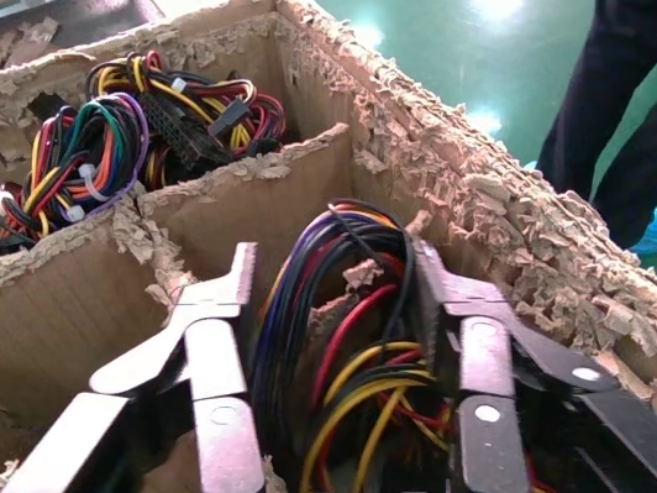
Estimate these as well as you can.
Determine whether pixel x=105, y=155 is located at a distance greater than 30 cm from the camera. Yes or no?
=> no
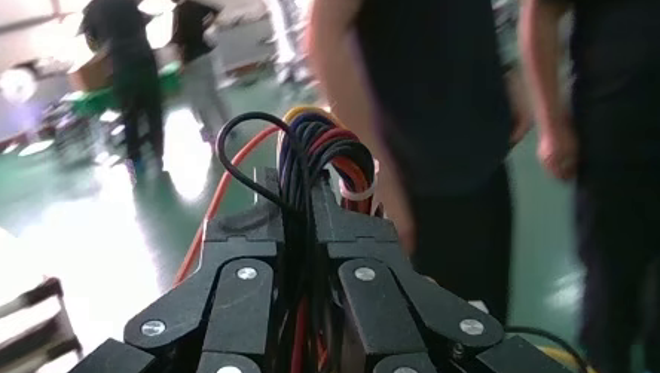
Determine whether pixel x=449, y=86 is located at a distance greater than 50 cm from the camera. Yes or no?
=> yes
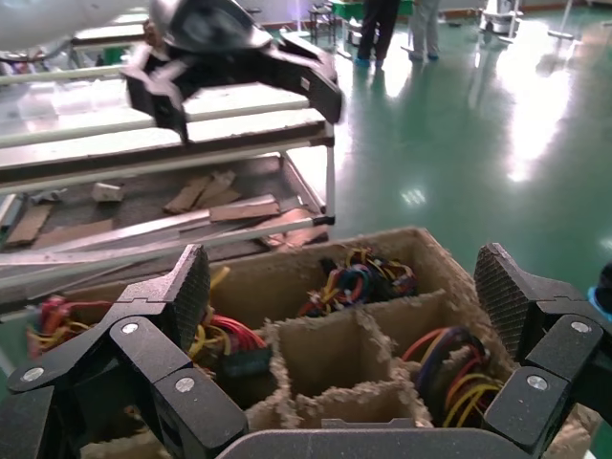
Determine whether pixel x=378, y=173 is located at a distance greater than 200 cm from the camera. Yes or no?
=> yes
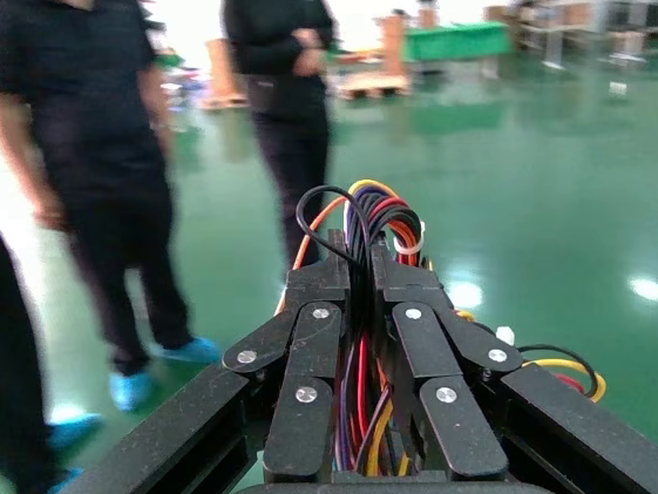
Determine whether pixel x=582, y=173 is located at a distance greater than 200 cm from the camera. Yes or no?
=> yes
